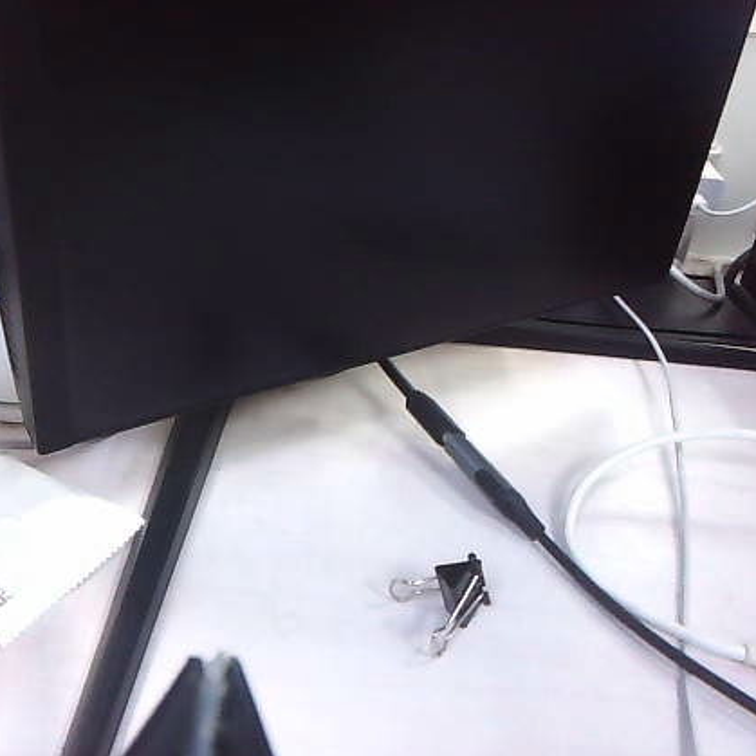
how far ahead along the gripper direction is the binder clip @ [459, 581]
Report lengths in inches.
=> 6.2 in.
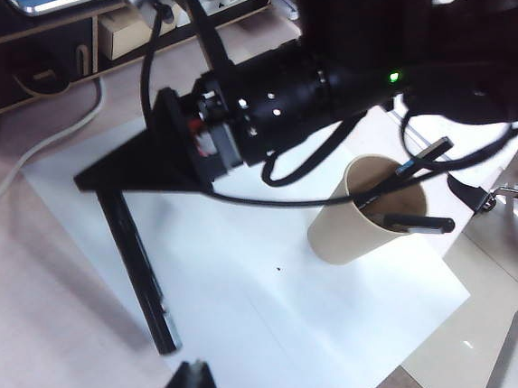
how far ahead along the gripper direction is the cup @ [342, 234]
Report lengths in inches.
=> 9.0 in.
